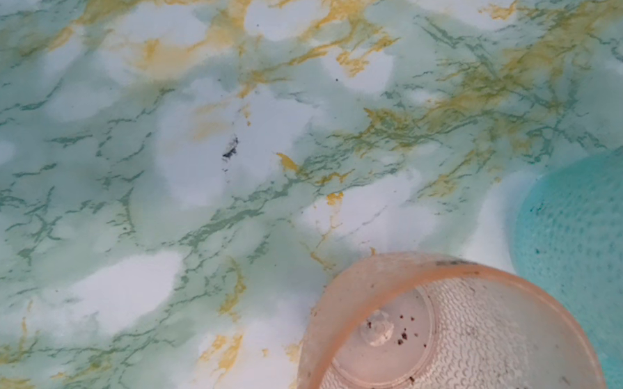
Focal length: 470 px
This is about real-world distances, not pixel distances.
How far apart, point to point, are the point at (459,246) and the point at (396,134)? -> Around 4.9 cm.
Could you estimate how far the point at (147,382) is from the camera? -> Approximately 17.6 cm.
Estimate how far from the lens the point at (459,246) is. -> The camera is 18.7 cm from the point at (459,246).
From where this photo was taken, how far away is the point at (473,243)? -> Roughly 18.8 cm.
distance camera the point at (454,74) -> Roughly 18.4 cm from the viewpoint.
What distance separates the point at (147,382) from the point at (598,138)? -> It's about 19.9 cm.
